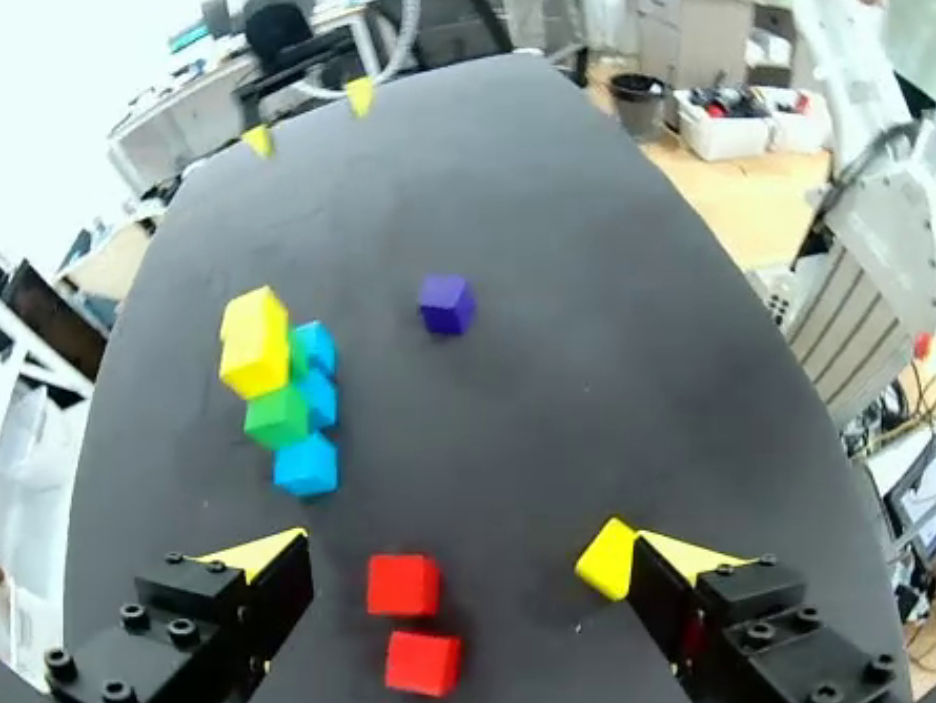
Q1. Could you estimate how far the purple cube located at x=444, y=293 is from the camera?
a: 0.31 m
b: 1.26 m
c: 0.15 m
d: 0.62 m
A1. a

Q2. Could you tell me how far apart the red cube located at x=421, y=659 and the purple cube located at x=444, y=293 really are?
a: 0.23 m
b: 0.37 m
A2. a

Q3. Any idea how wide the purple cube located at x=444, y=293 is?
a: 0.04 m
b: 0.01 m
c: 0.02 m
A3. a

